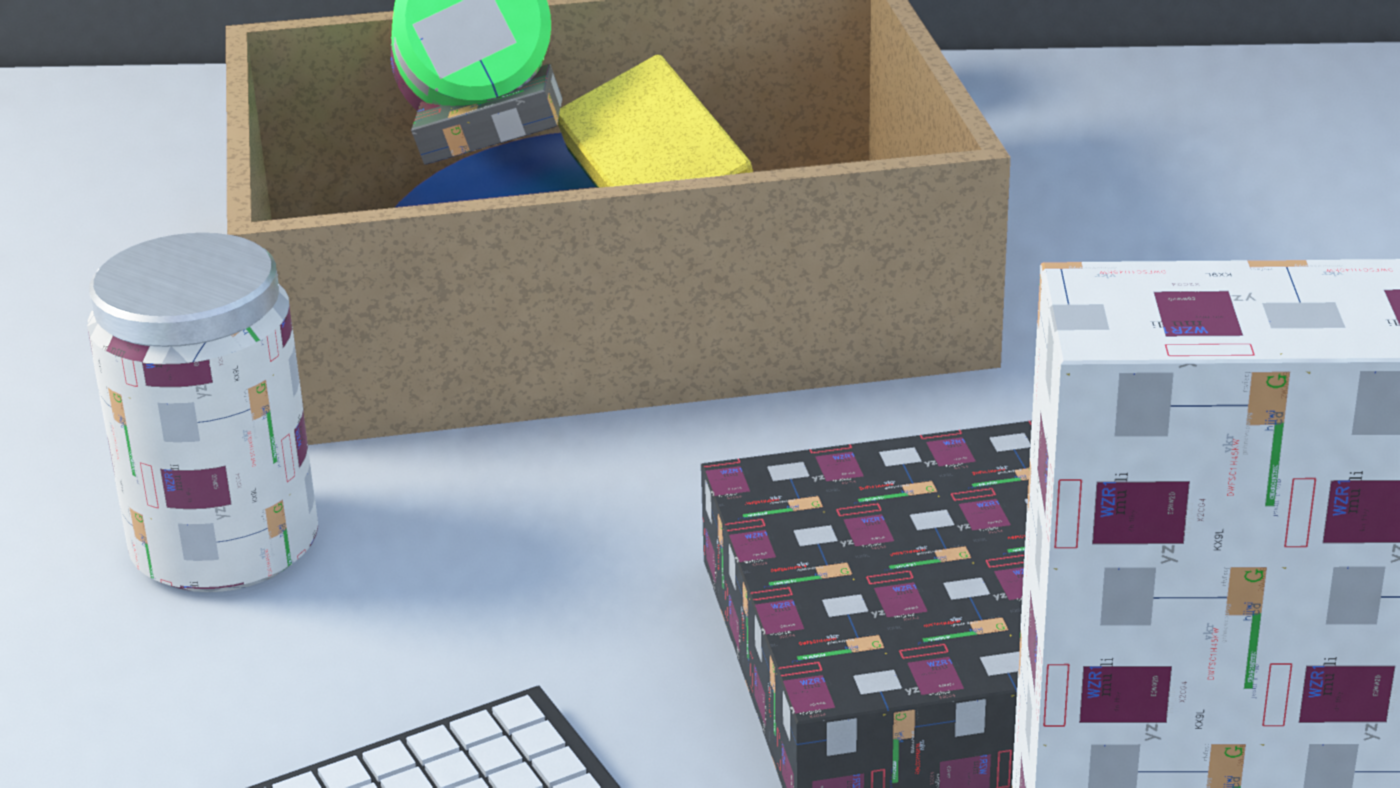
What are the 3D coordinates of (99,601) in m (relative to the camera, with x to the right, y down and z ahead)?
(-0.271, 0.094, 1.079)

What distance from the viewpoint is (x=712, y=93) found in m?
1.40

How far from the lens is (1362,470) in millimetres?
669

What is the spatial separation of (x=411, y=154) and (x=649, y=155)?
0.21 metres

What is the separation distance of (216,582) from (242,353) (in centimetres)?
11.5

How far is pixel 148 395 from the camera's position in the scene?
3.358 ft

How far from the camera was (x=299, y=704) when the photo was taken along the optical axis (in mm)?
1012

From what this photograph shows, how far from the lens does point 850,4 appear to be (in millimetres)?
1387

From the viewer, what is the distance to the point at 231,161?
119.1 cm

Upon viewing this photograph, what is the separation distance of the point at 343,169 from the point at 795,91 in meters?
0.27

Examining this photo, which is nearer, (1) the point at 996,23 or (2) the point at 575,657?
(2) the point at 575,657

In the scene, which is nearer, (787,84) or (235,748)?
(235,748)

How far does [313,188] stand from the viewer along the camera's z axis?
4.556 ft

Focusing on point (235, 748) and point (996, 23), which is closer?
point (235, 748)

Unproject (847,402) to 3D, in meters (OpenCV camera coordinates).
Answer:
(0.075, 0.004, 1.209)

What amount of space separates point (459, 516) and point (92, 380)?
24.3 centimetres

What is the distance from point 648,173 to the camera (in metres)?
1.23

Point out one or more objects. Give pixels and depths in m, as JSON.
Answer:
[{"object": "jar", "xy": [203, 410], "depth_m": 1.027}, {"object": "box", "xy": [487, 119], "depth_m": 1.246}]
